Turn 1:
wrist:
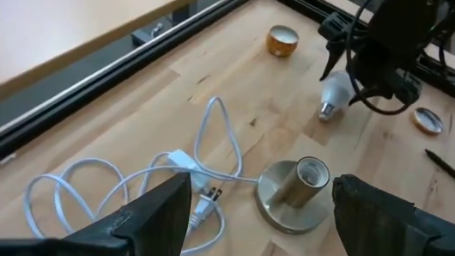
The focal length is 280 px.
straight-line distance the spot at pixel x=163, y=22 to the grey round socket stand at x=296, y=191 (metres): 0.489
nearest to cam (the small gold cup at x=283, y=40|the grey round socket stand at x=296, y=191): grey round socket stand
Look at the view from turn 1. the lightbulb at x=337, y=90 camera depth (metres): 0.464
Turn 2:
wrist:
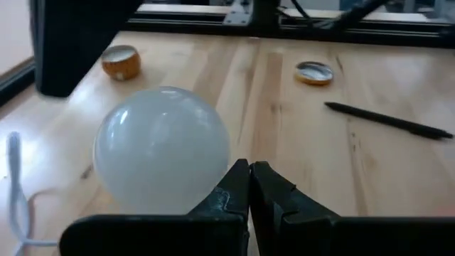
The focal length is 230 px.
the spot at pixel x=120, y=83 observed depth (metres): 0.370
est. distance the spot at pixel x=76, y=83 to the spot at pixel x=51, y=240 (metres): 0.167
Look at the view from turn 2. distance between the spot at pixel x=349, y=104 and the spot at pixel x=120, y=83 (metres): 0.348
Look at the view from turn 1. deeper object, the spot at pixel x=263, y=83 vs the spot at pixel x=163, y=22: spot at pixel x=163, y=22
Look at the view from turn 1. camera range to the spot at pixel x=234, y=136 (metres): 0.419
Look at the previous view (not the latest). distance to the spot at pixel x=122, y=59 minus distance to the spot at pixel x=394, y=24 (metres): 0.144
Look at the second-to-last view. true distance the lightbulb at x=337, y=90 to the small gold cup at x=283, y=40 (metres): 0.144
